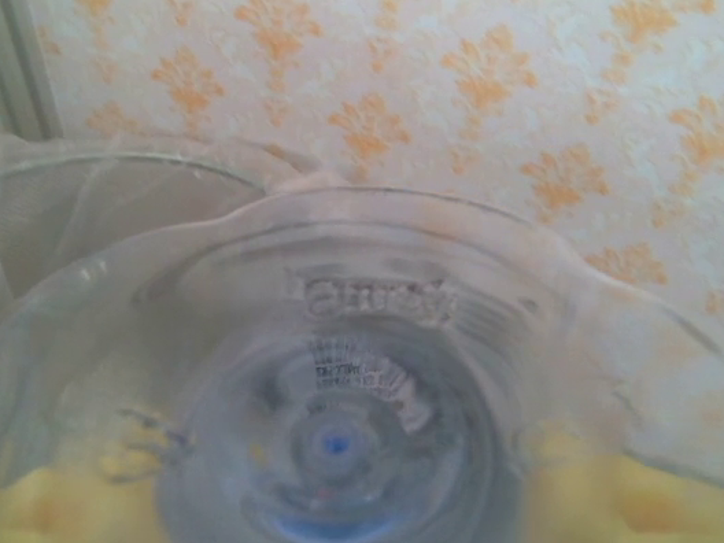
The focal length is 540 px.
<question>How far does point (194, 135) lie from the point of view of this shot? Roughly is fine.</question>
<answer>43 centimetres</answer>
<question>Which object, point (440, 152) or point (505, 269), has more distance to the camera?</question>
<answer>point (440, 152)</answer>
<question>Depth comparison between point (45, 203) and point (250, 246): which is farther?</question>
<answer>point (45, 203)</answer>
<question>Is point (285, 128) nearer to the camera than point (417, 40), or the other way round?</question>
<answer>point (417, 40)</answer>
